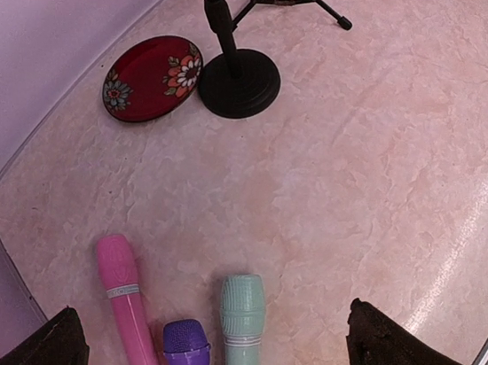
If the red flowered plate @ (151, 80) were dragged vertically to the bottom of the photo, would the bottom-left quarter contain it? yes
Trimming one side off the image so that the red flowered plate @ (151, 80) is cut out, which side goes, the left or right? left
